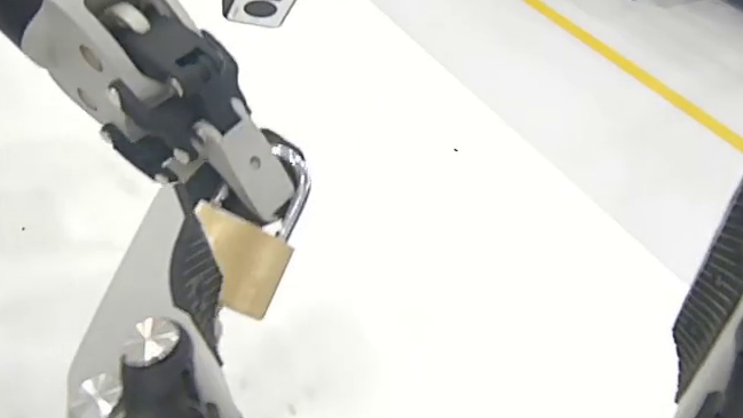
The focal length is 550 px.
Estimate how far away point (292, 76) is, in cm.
56.4
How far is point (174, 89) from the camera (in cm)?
21.1
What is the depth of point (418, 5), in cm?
238.7
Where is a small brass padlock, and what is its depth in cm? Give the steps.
Position in the image: (251, 255)
Edges: (201, 202), (287, 239)
Size in the image = √((287 - 201)² + (239 - 202)²) = 94 px
Real size ≈ 4.0 cm
Depth = focal length · real size / size in the image = 550 · 4.0 / 94 = 23.4 cm
